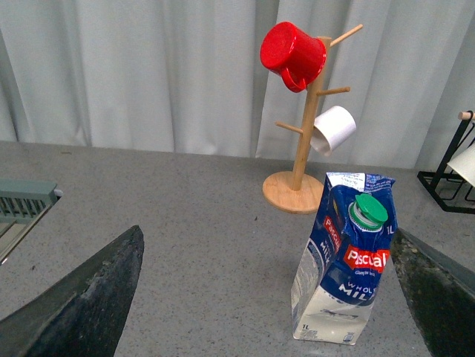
Q: Are the gripper and the red mug aligned to within 51 millimetres?
A: No
Q: Range to the red mug (millimeters)?
A: Around 391 millimetres
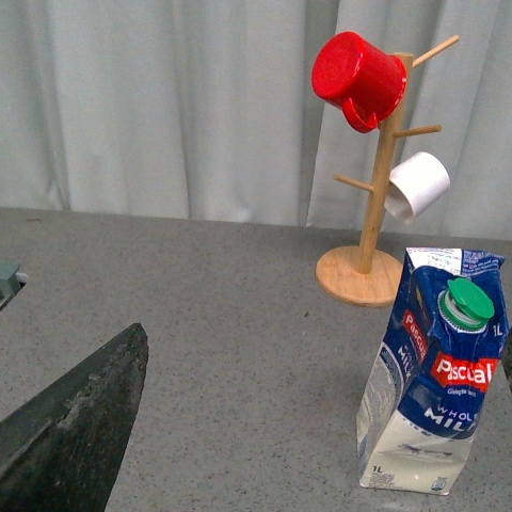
Q: Are the gripper and the mug aligned to within 40 millimetres?
A: No
Q: Range to the mug (millimeters)?
A: Around 392 millimetres
